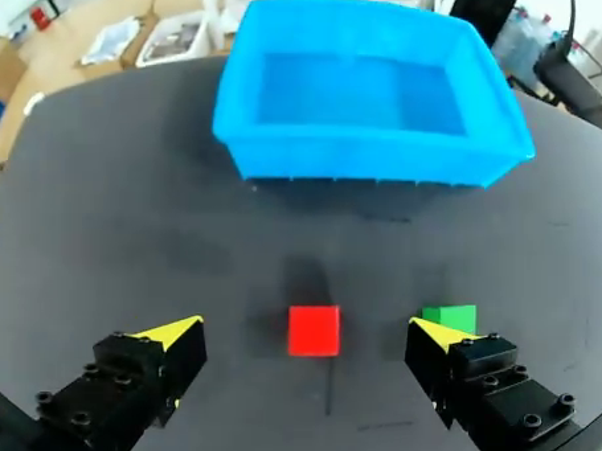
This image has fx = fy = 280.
How much is the width of the red cube seen at (314, 329)? Answer: 3.1 cm.
Camera distance of the green cube seen at (451, 316)? Answer: 16.1 cm.
